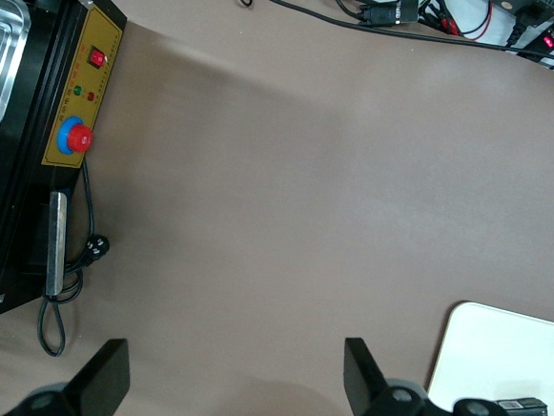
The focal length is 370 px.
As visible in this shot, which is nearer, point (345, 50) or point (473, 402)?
point (473, 402)

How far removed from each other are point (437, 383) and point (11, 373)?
0.689 meters

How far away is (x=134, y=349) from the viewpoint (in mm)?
612

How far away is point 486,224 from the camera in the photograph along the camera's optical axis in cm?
59.1

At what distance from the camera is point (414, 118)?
0.576 meters

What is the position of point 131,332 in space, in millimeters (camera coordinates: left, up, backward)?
(238, -203, -600)

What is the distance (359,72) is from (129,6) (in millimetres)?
362

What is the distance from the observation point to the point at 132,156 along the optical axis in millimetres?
569

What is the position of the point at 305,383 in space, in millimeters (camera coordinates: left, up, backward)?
(-47, -287, -600)

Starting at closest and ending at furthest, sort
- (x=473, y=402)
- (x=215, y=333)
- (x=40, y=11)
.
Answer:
(x=473, y=402) → (x=40, y=11) → (x=215, y=333)

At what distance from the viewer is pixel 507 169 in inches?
23.05

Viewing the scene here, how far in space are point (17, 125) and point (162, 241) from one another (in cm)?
25.0

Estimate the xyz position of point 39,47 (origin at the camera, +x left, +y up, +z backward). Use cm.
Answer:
(25.8, 17.4, -40.3)

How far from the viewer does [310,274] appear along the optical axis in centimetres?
58.9

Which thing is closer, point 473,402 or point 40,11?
point 473,402

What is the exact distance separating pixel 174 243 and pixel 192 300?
0.310 feet

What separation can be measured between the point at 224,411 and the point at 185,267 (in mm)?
248

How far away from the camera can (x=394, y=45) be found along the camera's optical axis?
0.569m

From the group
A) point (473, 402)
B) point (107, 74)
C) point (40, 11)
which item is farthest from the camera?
point (107, 74)

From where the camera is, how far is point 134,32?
558mm

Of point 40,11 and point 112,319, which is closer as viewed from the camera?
point 40,11

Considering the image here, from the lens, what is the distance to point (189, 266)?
0.585m

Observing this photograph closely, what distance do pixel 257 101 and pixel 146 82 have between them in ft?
0.562
